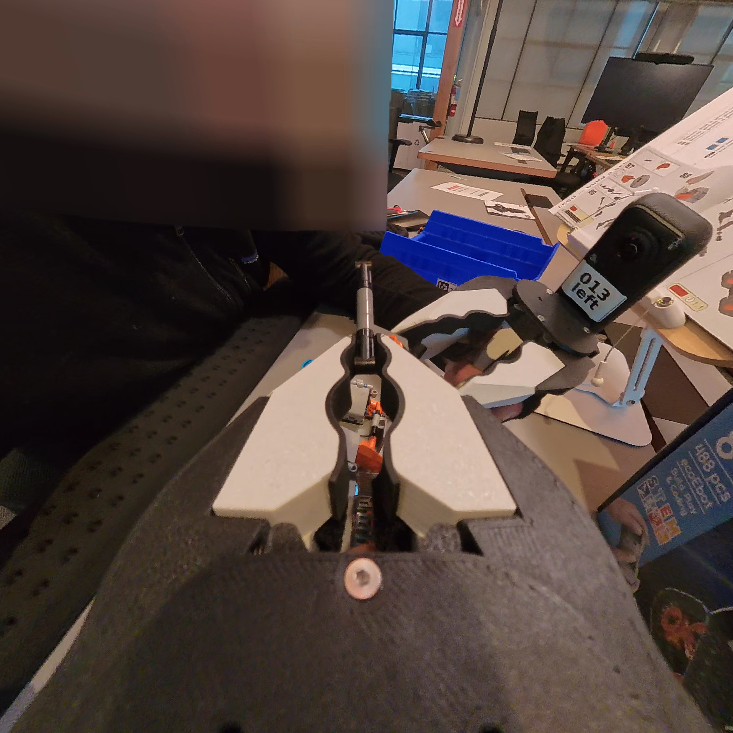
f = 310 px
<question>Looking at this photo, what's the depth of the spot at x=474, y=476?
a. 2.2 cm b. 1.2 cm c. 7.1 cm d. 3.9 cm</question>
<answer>c. 7.1 cm</answer>
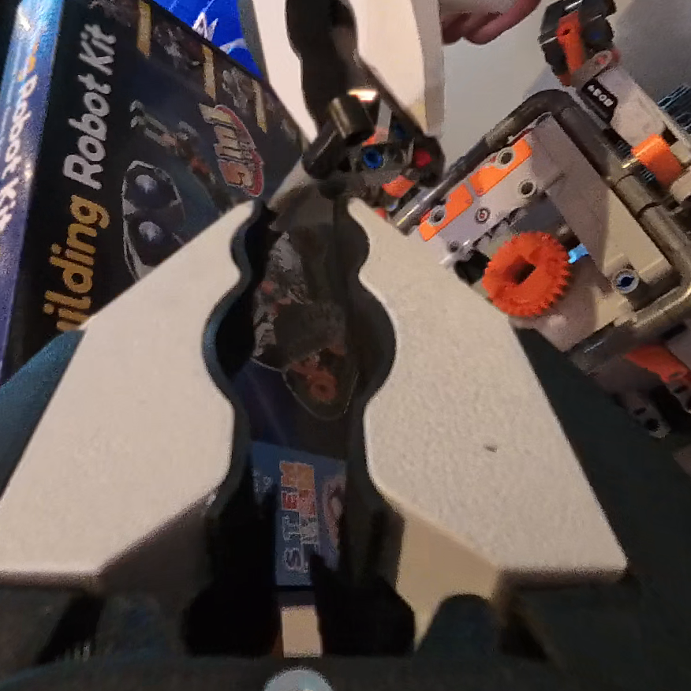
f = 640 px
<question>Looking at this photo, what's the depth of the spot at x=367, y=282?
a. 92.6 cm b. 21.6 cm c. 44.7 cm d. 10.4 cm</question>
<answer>d. 10.4 cm</answer>
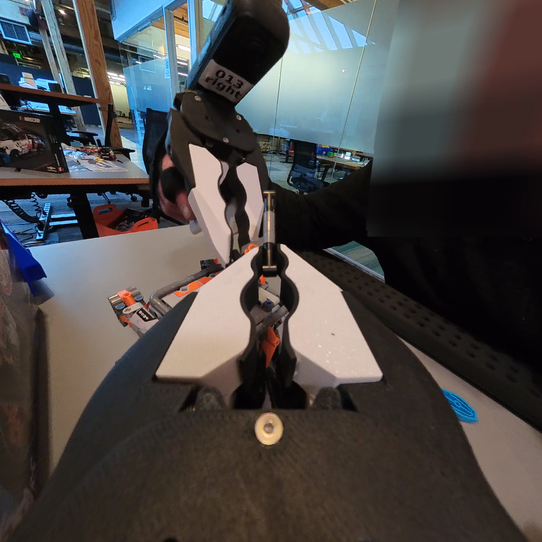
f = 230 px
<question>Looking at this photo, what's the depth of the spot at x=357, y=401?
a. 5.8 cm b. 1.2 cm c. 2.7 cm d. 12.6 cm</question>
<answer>a. 5.8 cm</answer>
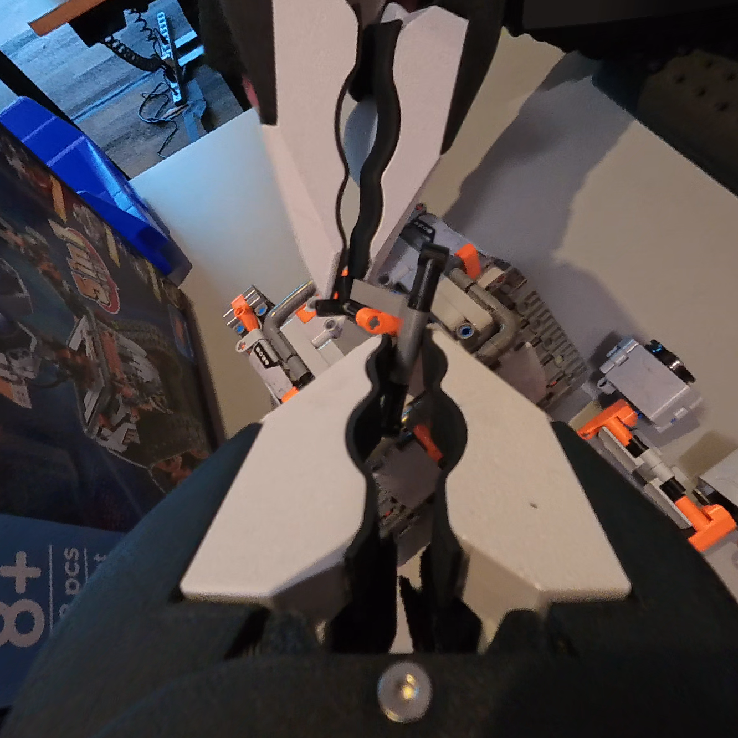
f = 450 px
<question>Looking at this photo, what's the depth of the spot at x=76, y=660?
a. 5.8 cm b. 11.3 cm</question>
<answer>a. 5.8 cm</answer>
